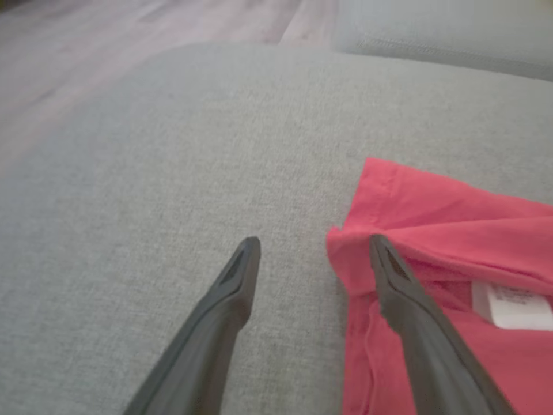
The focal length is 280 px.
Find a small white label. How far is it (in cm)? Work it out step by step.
Position in the image: (512, 307)
Opposite edges: (509, 329), (517, 288)
Span in the image = sqrt((517 - 509)^2 + (329 - 288)^2) = 42 px
True span: about 1.8 cm
Distance = focal length * true span / span in the image = 280 * 1.8 / 42 = 12.0 cm
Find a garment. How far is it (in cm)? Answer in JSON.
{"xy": [471, 235], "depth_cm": 11.8}
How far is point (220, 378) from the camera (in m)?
0.07
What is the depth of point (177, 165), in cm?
18.1
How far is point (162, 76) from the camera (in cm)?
26.7
